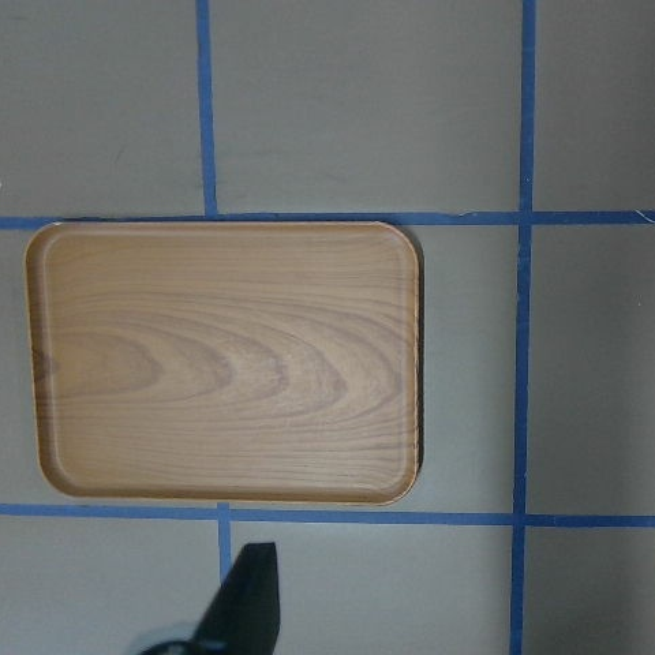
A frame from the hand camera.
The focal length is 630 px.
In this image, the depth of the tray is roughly 509 mm.
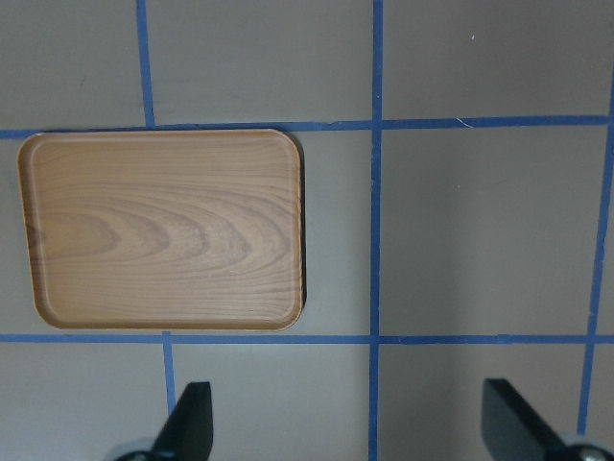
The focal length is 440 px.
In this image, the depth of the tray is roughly 501 mm.
